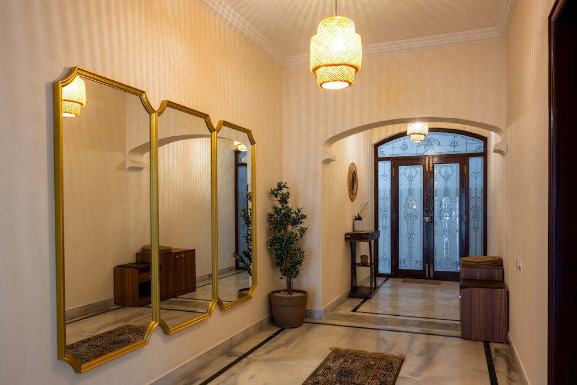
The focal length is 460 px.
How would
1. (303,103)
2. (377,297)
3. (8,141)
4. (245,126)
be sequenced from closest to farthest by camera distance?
(8,141)
(245,126)
(303,103)
(377,297)

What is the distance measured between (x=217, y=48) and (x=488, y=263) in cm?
388

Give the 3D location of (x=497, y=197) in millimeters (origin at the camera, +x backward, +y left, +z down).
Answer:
(-6543, -2953, 73)

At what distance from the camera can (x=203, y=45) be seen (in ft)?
14.3

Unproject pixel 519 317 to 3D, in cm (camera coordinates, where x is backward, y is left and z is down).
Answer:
(-409, -203, 110)

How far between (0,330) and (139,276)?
42.6 inches

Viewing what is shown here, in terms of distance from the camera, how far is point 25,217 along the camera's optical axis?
2.53 m

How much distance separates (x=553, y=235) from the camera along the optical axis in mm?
2559

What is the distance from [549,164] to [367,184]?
6.19 metres

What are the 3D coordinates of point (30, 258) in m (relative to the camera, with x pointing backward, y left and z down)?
(-2.55, 1.42, 0.36)

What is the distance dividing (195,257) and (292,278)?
5.91 ft

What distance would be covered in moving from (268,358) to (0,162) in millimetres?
2930

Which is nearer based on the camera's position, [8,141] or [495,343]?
[8,141]

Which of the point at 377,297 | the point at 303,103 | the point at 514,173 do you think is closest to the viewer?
the point at 514,173

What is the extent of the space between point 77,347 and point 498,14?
4.79m

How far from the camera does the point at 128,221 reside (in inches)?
129

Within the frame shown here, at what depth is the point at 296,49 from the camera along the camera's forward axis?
576 centimetres

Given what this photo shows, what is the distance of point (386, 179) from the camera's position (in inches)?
360

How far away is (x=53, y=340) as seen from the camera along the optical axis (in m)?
2.66

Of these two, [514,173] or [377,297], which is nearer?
[514,173]

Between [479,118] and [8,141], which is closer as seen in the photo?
[8,141]

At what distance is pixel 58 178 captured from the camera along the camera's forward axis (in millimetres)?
2693

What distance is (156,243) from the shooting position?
357 cm
